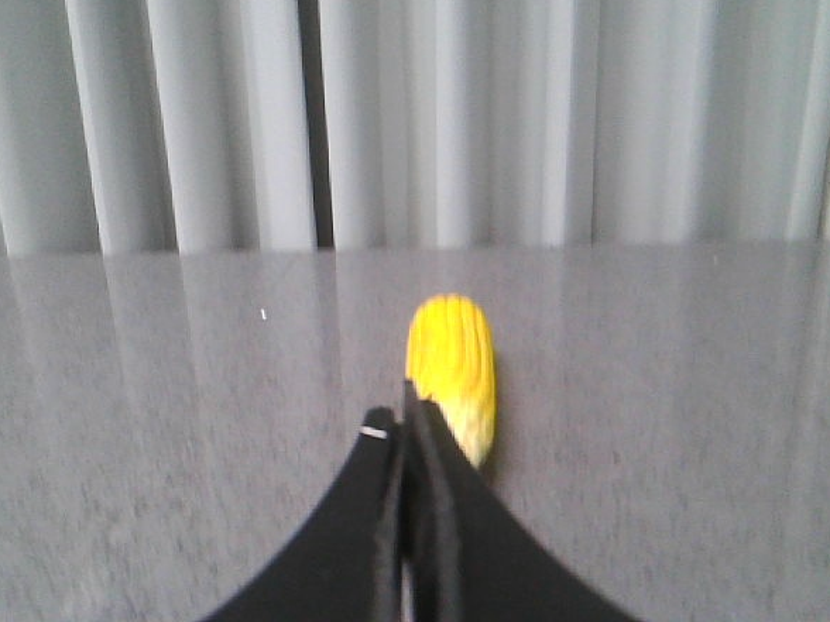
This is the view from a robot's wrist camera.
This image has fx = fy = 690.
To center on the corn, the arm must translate right.
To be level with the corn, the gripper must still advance 0.22 m.
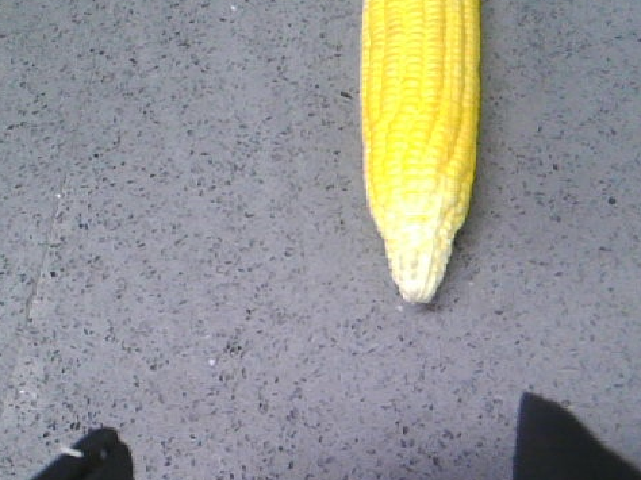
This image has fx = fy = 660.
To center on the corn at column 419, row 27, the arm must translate right.
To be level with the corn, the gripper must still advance 0.19 m.
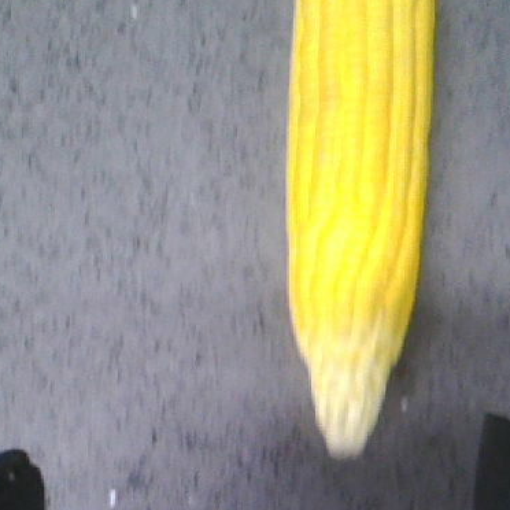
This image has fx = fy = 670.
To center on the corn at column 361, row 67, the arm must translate right.
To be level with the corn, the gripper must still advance 0.14 m.
